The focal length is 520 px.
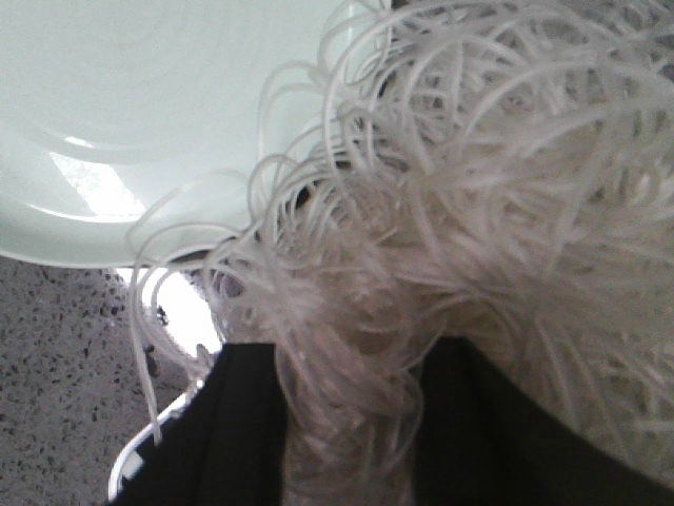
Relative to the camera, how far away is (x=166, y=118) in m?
0.18

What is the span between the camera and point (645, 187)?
140 millimetres

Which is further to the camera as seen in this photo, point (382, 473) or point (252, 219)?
point (252, 219)

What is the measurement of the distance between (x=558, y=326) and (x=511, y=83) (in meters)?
0.07

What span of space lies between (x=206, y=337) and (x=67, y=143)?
8.1 cm

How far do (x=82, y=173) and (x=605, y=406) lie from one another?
6.62 inches

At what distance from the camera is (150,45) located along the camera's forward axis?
18.2 centimetres

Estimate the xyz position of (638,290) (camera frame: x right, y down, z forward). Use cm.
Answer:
(6.9, 1.1, 11.9)

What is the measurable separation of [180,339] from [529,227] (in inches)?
4.72

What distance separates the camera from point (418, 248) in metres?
0.12

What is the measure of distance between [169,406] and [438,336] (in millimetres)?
114

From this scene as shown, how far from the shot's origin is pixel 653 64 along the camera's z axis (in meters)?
0.20

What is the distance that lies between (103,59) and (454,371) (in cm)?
16.0

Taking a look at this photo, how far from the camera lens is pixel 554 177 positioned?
0.13m

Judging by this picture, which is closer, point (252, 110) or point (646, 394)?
point (646, 394)

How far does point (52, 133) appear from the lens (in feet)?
0.58

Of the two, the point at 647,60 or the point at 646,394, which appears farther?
the point at 647,60

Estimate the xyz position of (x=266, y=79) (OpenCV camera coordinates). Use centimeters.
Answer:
(-2.4, -5.7, 18.4)

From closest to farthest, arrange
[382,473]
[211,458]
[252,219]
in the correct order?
[211,458] < [382,473] < [252,219]

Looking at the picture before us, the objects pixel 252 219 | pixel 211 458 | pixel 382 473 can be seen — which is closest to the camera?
pixel 211 458

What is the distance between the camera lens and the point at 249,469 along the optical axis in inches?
2.78

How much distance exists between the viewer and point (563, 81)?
0.15 meters

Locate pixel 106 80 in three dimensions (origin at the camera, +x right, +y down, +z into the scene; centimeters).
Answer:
(-7.8, -5.5, 18.0)
